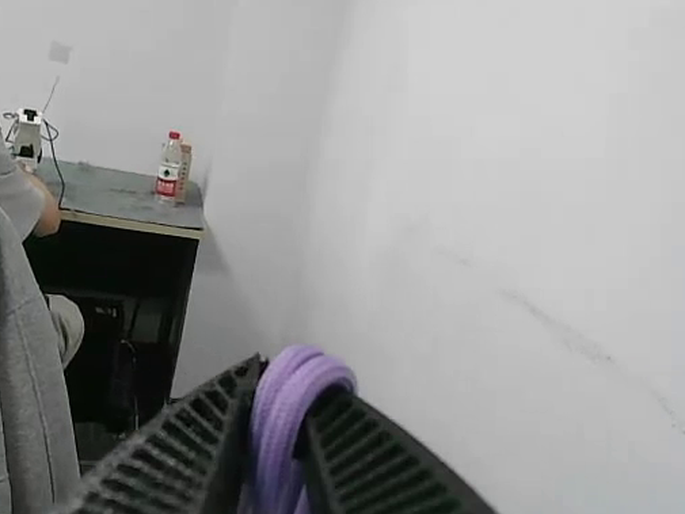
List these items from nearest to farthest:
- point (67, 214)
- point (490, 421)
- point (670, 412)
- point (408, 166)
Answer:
point (670, 412) < point (490, 421) < point (408, 166) < point (67, 214)

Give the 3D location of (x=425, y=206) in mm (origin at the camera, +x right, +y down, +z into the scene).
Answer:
(144, -88, 1081)

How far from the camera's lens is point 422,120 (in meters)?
1.142

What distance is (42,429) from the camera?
2.552ft

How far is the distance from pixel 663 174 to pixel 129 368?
1.769 meters

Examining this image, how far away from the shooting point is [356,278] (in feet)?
4.534

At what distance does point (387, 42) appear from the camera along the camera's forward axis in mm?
1362

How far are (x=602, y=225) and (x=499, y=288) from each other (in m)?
0.195

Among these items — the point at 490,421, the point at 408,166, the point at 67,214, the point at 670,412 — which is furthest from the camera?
the point at 67,214

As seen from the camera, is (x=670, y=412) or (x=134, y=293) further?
(x=134, y=293)

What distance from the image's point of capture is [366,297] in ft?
4.276

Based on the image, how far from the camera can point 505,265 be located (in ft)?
2.709

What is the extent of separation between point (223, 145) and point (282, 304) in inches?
21.74

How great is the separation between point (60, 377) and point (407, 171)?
0.697 metres

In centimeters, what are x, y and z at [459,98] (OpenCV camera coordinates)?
(18.8, -25.7, 100.8)

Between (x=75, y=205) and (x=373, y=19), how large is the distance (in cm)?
94.3

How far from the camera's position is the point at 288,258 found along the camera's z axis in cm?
199.6

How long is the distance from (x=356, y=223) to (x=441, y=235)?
0.436m

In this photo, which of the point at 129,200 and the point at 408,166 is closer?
the point at 408,166

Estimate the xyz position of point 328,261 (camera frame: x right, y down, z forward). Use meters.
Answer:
(-0.035, 0.011, 1.593)

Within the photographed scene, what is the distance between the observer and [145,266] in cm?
198.2

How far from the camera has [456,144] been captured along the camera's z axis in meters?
0.998

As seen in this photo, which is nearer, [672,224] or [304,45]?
[672,224]
